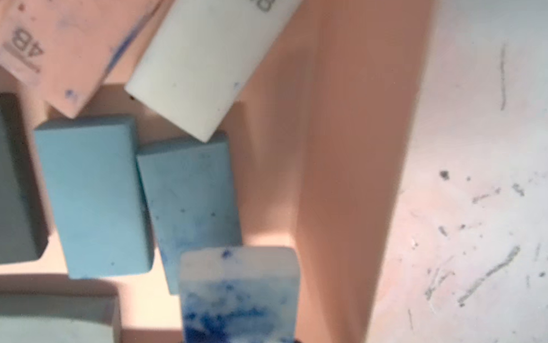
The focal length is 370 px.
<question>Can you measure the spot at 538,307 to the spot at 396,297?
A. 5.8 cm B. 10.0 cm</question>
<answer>A</answer>
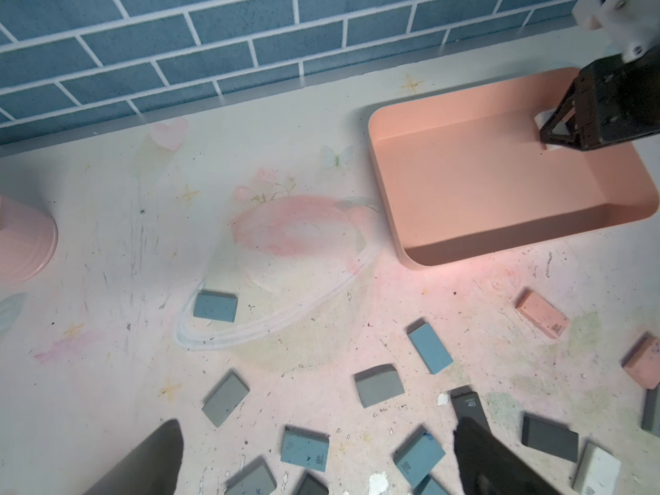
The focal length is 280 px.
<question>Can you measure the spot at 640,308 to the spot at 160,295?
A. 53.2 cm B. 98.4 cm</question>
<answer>A</answer>
